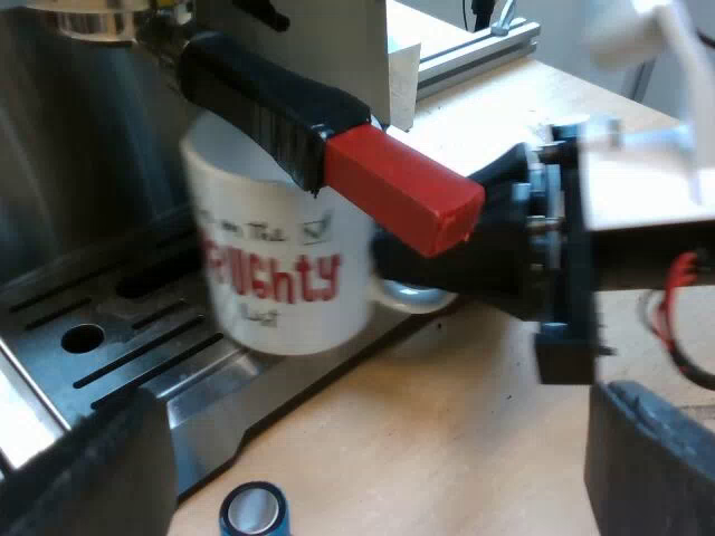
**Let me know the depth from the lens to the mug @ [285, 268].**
27.9cm

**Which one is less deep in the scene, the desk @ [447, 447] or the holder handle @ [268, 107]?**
the holder handle

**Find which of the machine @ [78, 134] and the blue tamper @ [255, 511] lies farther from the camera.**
the machine

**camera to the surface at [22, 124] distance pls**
30.6cm

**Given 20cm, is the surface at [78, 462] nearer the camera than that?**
yes

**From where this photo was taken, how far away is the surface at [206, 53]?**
22.7cm

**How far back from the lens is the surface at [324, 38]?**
41.6cm

